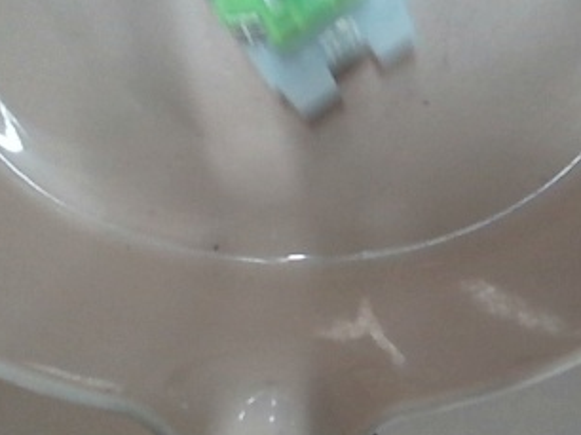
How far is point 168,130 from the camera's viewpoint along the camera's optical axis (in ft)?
0.687

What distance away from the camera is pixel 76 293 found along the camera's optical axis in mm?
182

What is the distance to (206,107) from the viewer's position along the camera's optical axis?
20.9 cm

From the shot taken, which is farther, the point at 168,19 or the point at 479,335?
the point at 168,19

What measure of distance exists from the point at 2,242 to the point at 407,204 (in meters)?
0.107

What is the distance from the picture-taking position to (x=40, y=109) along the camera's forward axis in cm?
20.6

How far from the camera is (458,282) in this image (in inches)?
7.52

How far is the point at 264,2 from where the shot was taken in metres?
0.194

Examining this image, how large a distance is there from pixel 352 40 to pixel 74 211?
9.0 centimetres

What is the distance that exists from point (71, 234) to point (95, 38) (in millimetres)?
55

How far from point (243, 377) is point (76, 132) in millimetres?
89

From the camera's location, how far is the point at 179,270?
200mm

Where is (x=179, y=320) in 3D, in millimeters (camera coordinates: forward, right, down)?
(182, -27, 25)

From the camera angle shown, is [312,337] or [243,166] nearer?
[312,337]

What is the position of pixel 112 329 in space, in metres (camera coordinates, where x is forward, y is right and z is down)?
(0.173, -0.041, 0.026)

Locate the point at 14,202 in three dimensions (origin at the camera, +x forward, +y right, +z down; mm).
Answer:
(197, -73, -4)

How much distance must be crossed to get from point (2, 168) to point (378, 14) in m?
0.110

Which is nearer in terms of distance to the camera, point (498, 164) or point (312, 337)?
point (312, 337)

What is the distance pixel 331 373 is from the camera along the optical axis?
0.167 meters

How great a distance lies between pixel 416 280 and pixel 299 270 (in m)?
0.032

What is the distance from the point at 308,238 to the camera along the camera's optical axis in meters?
0.209
